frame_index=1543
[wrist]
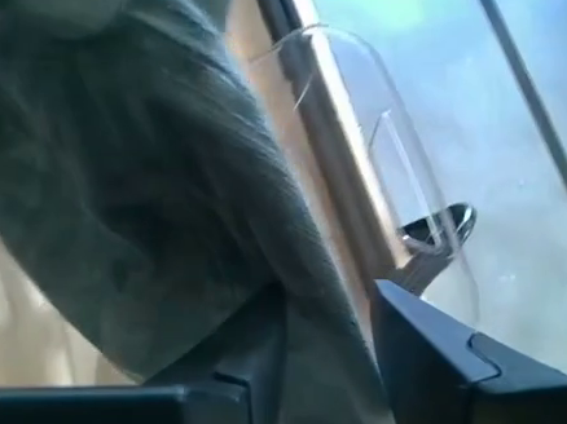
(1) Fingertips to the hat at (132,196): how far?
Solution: 5.9cm
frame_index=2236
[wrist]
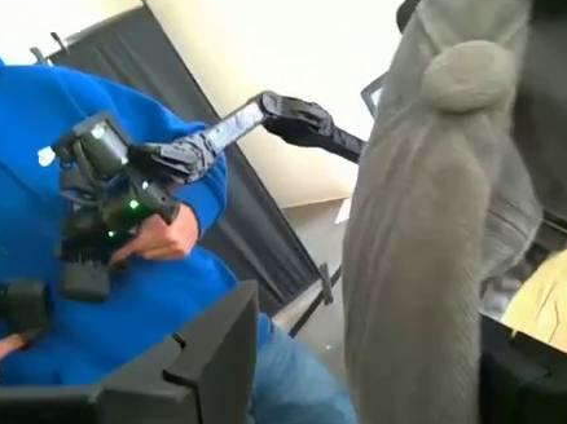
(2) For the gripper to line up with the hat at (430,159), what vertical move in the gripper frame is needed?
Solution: up by 3.9cm
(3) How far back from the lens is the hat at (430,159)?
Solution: 8.4cm
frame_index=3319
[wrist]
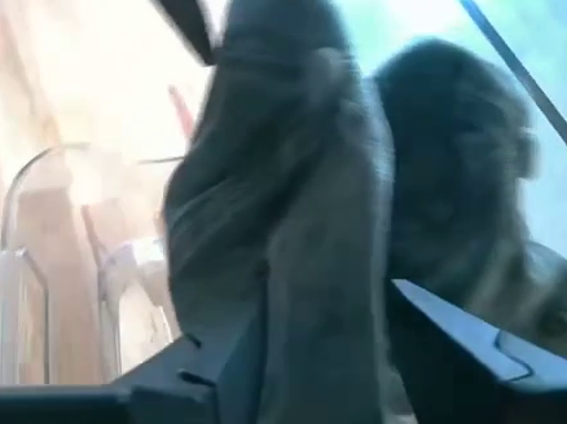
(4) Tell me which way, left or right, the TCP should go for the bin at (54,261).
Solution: left
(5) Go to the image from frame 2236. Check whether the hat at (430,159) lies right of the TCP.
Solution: yes
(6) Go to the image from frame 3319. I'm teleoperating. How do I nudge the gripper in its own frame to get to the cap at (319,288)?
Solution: left by 0.4cm, up by 0.6cm and back by 0.7cm
